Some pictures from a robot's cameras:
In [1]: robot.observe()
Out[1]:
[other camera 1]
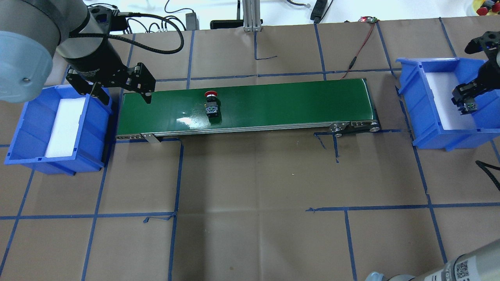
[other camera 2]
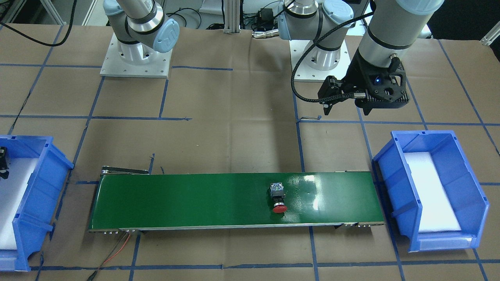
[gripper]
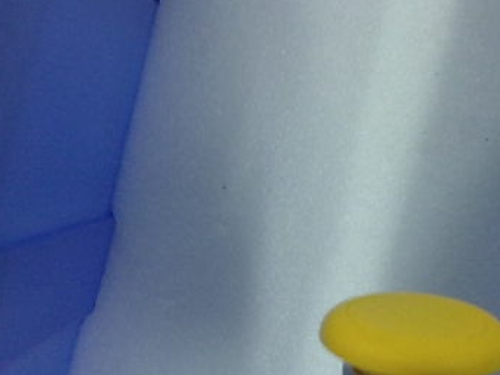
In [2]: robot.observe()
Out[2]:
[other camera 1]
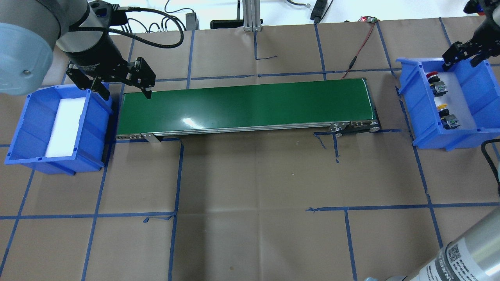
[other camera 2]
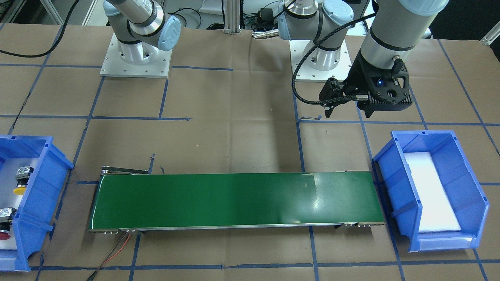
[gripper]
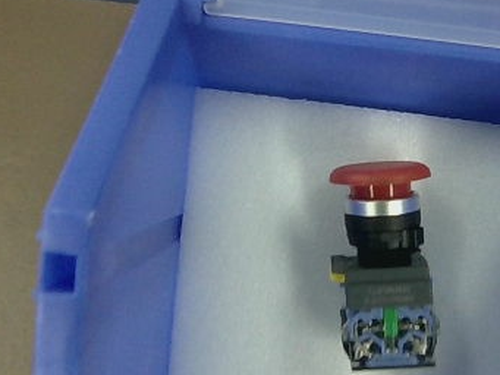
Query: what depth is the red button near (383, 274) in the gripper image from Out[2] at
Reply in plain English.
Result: It's about 250 millimeters away.
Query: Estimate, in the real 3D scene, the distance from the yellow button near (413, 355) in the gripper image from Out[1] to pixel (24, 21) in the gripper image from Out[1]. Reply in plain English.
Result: Around 101 millimeters.
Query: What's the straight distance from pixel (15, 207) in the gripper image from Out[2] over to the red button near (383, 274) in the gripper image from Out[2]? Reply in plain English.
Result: Close to 176 millimeters.
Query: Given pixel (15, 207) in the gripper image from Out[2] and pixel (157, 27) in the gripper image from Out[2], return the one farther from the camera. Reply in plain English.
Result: Pixel (15, 207) in the gripper image from Out[2] lies farther out.
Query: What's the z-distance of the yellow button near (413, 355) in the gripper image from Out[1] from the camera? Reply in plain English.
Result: Approximately 136 millimeters.
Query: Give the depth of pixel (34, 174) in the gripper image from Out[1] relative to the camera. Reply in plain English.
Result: Its depth is about 164 millimeters.
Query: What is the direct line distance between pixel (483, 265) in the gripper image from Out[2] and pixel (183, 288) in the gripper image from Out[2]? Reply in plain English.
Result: ~125 millimeters
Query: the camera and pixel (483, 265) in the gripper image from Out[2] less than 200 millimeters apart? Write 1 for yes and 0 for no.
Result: 0
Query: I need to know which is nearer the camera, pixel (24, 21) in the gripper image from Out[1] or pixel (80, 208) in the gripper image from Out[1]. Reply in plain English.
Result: Pixel (24, 21) in the gripper image from Out[1] is nearer the lens.
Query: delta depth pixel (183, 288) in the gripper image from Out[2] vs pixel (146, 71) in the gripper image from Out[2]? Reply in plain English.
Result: 72 millimeters farther.
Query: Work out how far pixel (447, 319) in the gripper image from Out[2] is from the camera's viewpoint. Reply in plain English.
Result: Around 278 millimeters.
